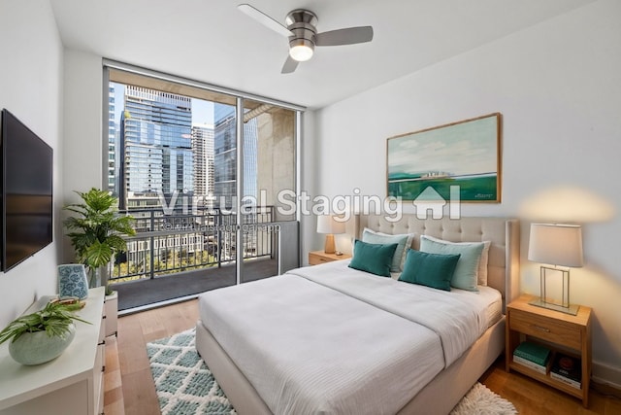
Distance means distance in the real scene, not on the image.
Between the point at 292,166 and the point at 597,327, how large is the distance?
3970mm

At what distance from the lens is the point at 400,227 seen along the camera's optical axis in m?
3.31

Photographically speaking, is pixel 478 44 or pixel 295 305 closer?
pixel 295 305

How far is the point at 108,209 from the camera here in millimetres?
2732

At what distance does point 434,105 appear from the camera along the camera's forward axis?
3090 mm

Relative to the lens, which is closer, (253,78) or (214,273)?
(253,78)

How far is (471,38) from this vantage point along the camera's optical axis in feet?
8.39

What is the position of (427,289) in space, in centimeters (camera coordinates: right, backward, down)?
(100, -239, 70)

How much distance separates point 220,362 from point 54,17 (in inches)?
118

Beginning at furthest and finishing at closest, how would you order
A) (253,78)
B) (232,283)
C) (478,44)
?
(232,283)
(253,78)
(478,44)

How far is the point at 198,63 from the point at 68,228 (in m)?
2.13

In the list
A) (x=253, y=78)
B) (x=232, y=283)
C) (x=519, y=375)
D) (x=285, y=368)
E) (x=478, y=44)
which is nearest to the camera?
(x=285, y=368)

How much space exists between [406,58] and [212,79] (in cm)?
228

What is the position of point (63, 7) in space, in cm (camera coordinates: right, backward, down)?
(-191, -215, -154)

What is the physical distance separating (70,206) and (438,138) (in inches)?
151

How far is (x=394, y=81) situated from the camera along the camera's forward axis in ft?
11.4

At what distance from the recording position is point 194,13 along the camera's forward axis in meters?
2.22

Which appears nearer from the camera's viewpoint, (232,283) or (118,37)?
(118,37)

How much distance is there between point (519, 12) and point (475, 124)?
909 mm

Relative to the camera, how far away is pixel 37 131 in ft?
6.11

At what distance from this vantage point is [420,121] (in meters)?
3.22

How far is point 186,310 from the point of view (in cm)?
337

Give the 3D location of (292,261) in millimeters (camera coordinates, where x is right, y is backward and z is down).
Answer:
(-303, -4707, 917)
